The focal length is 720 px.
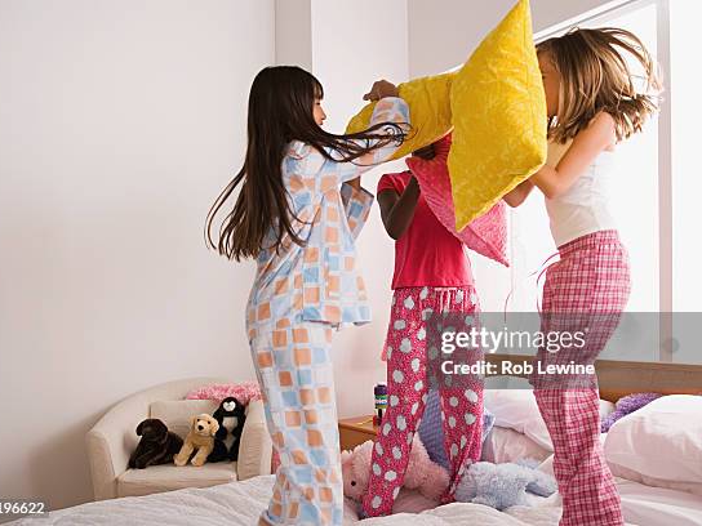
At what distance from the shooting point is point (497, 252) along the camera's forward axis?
2.09 meters

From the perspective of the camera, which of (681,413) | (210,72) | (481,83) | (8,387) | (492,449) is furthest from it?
(210,72)

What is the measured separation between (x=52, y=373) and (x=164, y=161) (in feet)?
3.40

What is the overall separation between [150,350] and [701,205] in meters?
2.29

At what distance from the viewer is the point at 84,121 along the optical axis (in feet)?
10.0

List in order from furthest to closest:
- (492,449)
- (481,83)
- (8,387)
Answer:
(8,387), (492,449), (481,83)

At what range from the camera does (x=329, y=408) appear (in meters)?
1.60

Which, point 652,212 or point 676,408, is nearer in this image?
point 676,408

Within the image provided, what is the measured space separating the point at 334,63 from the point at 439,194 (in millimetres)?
1621

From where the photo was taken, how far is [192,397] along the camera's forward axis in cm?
309

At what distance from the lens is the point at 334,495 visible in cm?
158

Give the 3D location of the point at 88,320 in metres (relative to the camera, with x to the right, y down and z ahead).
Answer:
(-1.11, 0.24, 3.03)

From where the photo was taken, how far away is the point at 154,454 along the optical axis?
278cm

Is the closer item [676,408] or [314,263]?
[314,263]

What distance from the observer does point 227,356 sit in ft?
11.2

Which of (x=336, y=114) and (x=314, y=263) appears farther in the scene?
(x=336, y=114)

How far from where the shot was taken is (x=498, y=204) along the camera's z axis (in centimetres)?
205

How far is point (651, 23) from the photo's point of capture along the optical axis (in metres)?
2.57

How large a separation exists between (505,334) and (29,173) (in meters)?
2.11

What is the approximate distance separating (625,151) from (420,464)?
1.43m

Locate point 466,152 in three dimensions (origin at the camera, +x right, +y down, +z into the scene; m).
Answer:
(0.25, -0.24, 1.53)

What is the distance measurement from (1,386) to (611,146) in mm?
2446

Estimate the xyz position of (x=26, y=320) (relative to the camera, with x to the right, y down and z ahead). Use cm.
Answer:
(-131, 23, 289)
